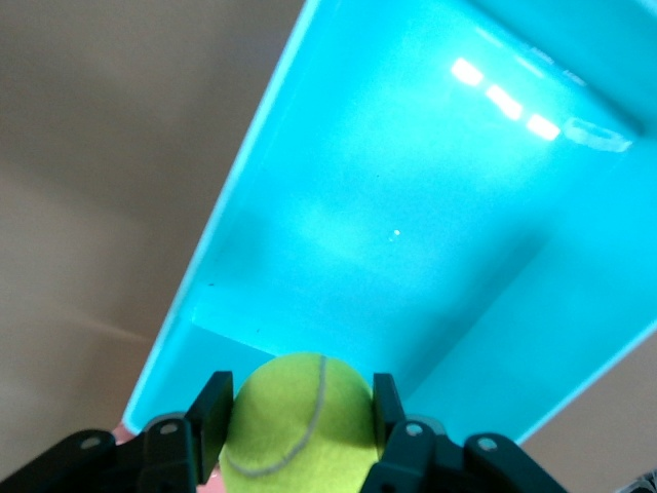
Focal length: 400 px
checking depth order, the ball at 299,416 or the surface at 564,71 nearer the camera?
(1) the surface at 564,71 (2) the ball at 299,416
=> 2
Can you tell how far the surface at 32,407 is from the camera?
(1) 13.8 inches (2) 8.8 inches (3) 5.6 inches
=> 1
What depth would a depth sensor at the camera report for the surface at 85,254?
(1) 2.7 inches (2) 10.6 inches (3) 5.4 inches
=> 2
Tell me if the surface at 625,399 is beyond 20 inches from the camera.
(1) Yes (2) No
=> 2
